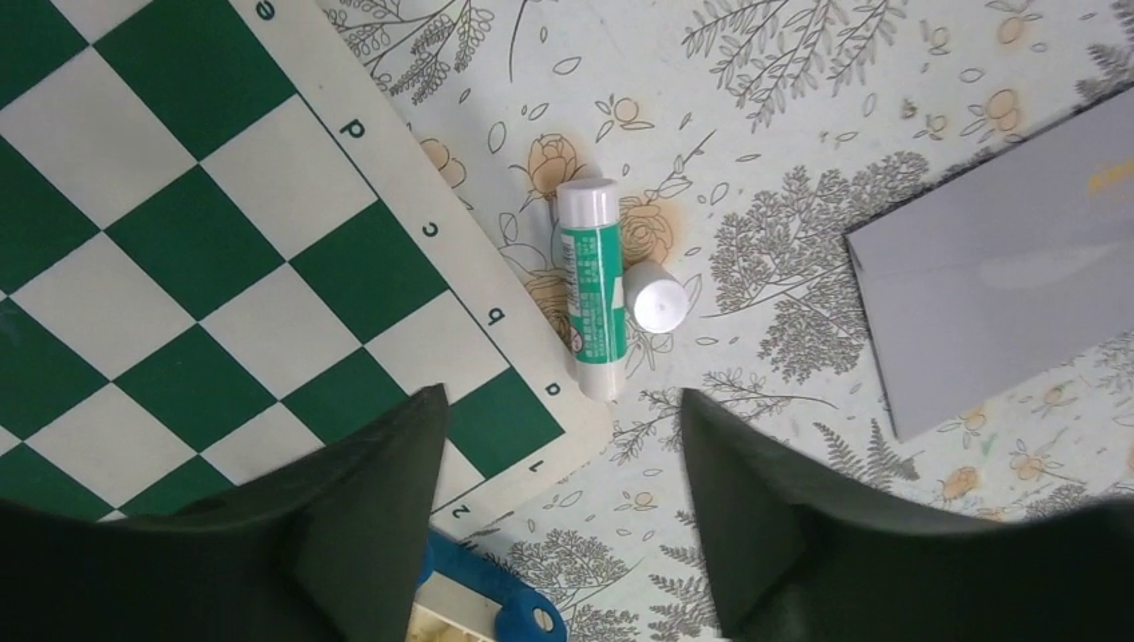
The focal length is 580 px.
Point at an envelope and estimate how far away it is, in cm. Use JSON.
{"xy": [994, 266], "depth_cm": 22.8}
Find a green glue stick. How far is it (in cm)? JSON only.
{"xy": [589, 197], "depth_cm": 17.5}
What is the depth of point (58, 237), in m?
0.172
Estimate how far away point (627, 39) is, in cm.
17.7
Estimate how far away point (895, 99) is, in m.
0.198
